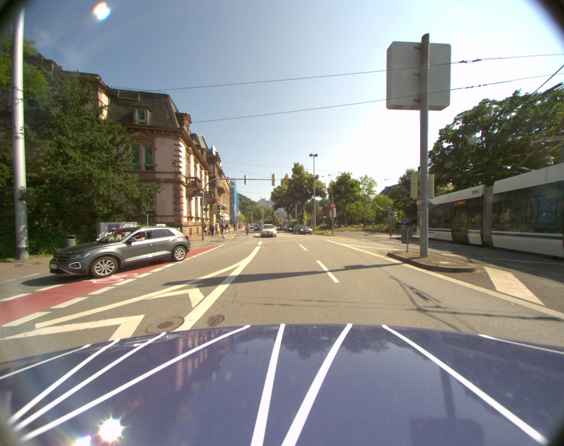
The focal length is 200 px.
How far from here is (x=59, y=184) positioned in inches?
451

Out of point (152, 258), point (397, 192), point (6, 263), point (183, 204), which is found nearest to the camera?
point (152, 258)

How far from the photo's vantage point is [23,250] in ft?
30.7

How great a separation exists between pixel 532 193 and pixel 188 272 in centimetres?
1417

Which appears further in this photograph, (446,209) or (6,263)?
(446,209)

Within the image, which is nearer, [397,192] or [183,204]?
[183,204]

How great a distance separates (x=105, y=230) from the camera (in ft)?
40.5

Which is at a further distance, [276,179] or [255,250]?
[276,179]

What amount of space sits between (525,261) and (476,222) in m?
3.27

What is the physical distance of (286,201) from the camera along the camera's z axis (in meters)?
37.3

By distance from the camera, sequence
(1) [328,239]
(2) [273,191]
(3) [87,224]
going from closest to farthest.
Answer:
1. (3) [87,224]
2. (1) [328,239]
3. (2) [273,191]

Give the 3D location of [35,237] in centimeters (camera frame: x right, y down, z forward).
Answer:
(-1337, 67, 1068)

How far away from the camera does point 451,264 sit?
8.15 meters

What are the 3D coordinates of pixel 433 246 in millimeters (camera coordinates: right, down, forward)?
(10990, 1566, 14419)

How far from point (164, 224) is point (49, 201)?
26.5 ft

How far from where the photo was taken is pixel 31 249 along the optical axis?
32.8ft

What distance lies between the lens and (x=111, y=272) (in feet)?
20.4

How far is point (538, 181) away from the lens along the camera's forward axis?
8.01 metres

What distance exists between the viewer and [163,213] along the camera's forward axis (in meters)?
17.9

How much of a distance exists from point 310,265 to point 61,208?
1315 cm

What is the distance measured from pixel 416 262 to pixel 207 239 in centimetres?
1922

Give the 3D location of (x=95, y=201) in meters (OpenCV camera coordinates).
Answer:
(-10.34, -1.28, 10.92)

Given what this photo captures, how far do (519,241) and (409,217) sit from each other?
29751 millimetres
